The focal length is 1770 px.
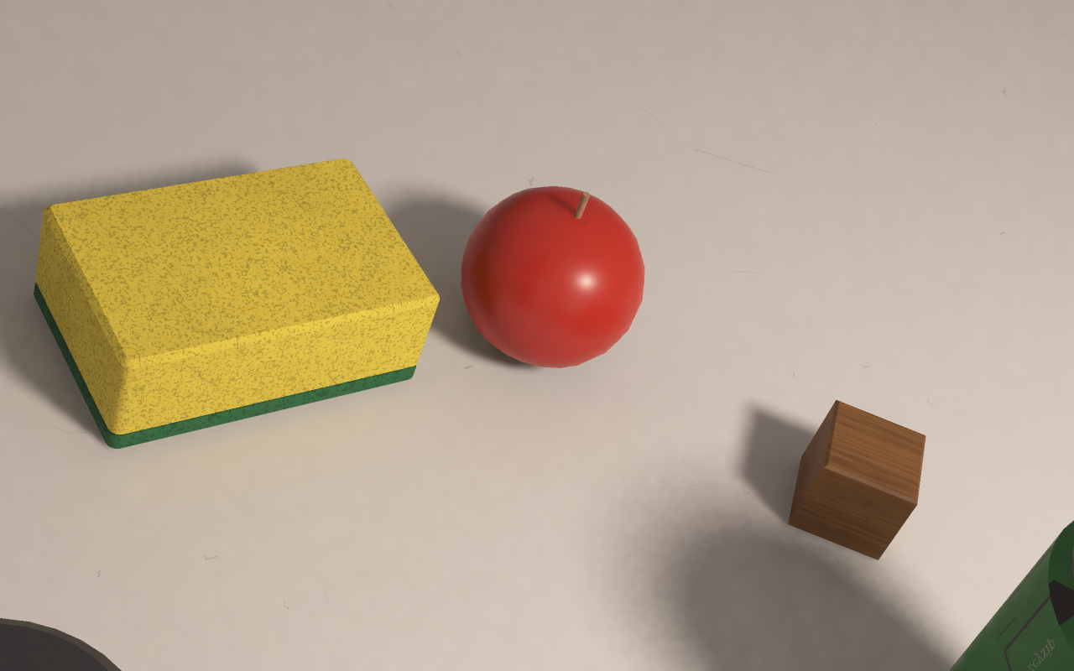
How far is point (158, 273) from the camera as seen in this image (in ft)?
1.81

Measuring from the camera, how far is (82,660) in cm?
36.0

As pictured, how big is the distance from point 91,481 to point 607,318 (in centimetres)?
17.8

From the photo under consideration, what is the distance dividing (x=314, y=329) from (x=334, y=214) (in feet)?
0.17

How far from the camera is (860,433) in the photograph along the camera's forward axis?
0.60 meters

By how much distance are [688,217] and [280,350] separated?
217 mm

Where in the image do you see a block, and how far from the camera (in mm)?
(857, 480), 589 mm

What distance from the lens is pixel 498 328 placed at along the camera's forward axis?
1.971 ft

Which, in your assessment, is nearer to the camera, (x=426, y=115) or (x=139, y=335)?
(x=139, y=335)

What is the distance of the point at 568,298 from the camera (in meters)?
0.59

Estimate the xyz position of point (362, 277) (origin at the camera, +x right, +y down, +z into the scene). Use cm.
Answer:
(-5.7, -1.9, 57.6)

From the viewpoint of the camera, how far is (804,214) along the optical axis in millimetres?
735

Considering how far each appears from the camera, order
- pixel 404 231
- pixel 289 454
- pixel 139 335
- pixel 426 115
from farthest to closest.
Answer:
pixel 426 115, pixel 404 231, pixel 289 454, pixel 139 335

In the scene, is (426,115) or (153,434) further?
(426,115)

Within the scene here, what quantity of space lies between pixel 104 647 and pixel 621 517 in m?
0.18

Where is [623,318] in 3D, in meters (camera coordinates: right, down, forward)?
(0.029, -0.006, 0.604)

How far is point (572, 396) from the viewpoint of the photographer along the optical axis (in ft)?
2.05

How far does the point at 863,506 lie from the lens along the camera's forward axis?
23.44 inches
